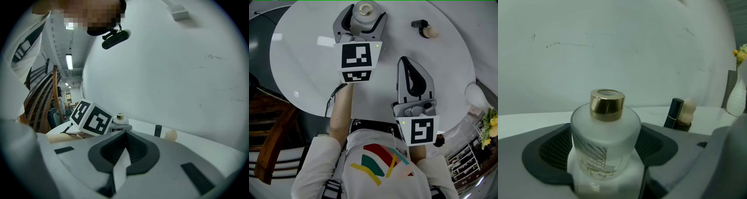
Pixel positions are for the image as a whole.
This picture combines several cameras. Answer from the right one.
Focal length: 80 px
Operator: I'm trying to tell which is farther from the camera, point (572, 108) or point (606, 51).
A. point (572, 108)
B. point (606, 51)
Robot: A.
Operator: How far would I have to move to get from point (572, 108) to point (532, 43) in a straight line?
A. 6 cm
B. 23 cm
C. 14 cm
D. 9 cm
Robot: B.
Operator: point (556, 95) further than 10 cm from cam
A. Yes
B. No
Robot: A.
Operator: Distance of point (545, 104) from the lens?
A. 26 cm
B. 13 cm
C. 18 cm
D. 9 cm
Robot: C.
Operator: What is the depth value of point (637, 47)?
A. 86 cm
B. 42 cm
C. 10 cm
D. 20 cm
Robot: D.
